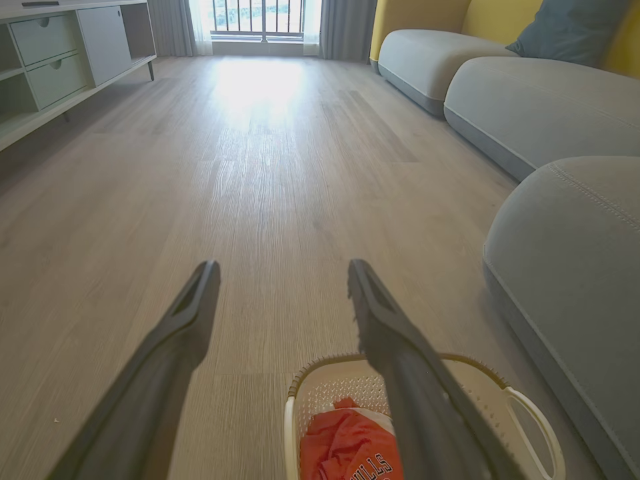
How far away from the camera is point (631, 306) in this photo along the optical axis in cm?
42.2

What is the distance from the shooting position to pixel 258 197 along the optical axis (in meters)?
1.04

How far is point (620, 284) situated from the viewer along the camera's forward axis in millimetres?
438

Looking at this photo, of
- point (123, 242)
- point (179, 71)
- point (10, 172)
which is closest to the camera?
point (123, 242)

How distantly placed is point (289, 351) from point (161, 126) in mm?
1369

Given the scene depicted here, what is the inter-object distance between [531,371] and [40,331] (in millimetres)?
970

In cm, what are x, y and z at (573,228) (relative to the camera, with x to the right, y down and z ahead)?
(37.9, -1.8, 51.0)

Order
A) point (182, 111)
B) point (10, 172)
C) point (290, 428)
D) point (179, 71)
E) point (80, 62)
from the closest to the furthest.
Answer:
point (290, 428)
point (10, 172)
point (80, 62)
point (182, 111)
point (179, 71)

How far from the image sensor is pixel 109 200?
985 mm

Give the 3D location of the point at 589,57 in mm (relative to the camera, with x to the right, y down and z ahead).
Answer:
(1124, -762, 1370)

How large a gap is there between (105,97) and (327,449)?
223.7 cm

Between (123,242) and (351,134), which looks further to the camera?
(351,134)

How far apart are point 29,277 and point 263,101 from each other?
5.102 ft

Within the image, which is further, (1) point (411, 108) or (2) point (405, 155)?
(1) point (411, 108)

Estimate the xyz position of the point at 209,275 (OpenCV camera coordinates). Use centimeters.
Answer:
(-3.4, 1.1, 9.8)

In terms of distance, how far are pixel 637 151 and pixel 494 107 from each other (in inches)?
23.15

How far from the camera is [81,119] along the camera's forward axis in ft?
5.03

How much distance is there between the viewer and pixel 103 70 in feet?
4.68

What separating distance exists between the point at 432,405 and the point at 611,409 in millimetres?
552

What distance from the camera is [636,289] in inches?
16.49

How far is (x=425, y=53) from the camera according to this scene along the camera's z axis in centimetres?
180.1

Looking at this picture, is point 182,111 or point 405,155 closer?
point 405,155

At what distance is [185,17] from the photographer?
9.161 feet
